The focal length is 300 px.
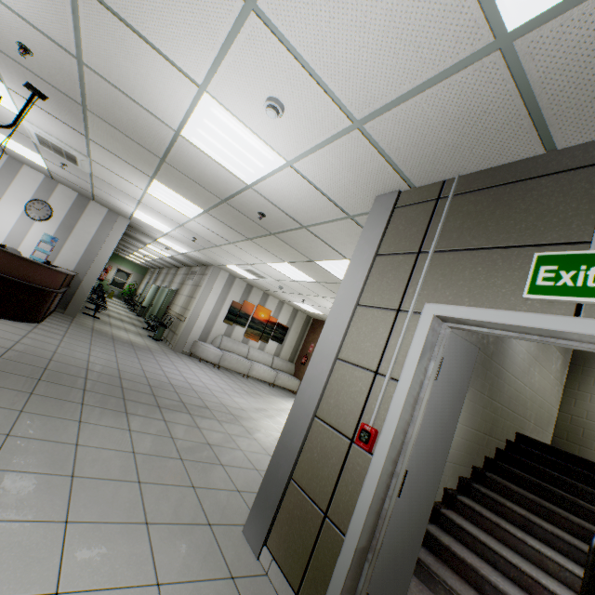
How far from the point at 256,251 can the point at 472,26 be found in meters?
5.66

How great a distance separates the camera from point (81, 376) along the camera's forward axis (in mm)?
4383

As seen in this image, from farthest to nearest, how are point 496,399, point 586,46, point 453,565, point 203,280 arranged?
point 203,280 > point 496,399 > point 453,565 > point 586,46

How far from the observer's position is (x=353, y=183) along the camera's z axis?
3.00 meters

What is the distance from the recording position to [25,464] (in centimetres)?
220

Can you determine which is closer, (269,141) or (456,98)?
(456,98)

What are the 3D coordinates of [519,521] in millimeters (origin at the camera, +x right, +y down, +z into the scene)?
(2517, 2538, 3377)

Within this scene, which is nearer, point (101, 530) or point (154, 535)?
point (101, 530)

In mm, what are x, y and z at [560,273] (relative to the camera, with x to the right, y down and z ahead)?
(1359, -123, 1539)

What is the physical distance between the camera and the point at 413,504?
197 centimetres

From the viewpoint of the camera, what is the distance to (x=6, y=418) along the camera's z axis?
2.64 metres

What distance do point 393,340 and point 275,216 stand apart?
3.00m

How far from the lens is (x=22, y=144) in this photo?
20.5 feet

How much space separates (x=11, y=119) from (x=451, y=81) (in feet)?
22.9

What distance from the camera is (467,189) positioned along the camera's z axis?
2.25 m

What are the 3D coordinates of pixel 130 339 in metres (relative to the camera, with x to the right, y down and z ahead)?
(-4.99, 1.26, 8.89)

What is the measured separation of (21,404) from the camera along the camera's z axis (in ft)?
9.72

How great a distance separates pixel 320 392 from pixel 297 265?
4.35 meters

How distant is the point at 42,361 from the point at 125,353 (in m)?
2.60

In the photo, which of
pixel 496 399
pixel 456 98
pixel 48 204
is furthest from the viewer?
pixel 48 204

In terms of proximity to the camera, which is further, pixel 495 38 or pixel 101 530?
pixel 101 530

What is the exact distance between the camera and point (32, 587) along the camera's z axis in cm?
143

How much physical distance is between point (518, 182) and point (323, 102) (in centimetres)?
146
